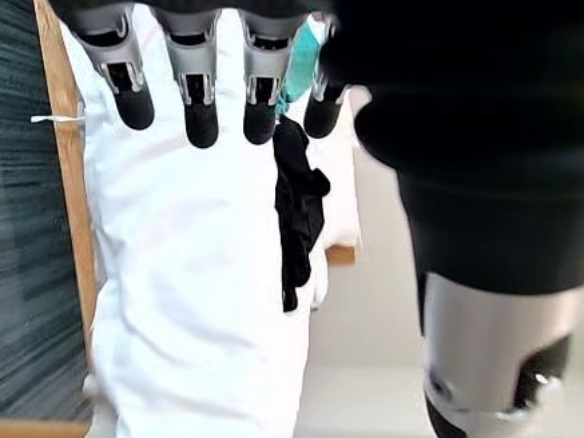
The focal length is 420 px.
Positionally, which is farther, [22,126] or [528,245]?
[22,126]

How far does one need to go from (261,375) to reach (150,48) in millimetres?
479

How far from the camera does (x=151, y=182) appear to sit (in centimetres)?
57.8

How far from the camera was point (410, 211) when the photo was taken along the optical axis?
84 millimetres

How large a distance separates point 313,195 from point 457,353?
0.656 meters

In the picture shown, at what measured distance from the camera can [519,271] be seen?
76 millimetres

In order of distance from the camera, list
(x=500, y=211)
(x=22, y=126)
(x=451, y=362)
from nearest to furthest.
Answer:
(x=500, y=211) → (x=451, y=362) → (x=22, y=126)

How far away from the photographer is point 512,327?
8.4cm

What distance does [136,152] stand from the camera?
0.574 meters

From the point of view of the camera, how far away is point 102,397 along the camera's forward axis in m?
0.601

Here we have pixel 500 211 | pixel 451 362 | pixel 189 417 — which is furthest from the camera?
pixel 189 417

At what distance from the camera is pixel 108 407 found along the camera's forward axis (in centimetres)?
60.6

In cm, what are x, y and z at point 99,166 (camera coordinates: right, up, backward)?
(-27.4, 7.5, -58.3)

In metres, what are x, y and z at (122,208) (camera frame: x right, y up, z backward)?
(-0.239, 0.014, -0.577)

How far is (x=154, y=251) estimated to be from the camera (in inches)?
22.59

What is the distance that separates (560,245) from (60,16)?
4.40 inches

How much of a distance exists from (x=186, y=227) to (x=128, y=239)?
0.082 m

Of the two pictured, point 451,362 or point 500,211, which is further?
point 451,362

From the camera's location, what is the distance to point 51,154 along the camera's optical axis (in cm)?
97.7

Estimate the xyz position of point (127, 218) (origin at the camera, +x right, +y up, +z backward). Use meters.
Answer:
(-0.231, 0.001, -0.576)

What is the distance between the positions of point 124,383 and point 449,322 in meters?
0.578

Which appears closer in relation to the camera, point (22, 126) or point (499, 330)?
point (499, 330)

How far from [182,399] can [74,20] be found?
0.552 m
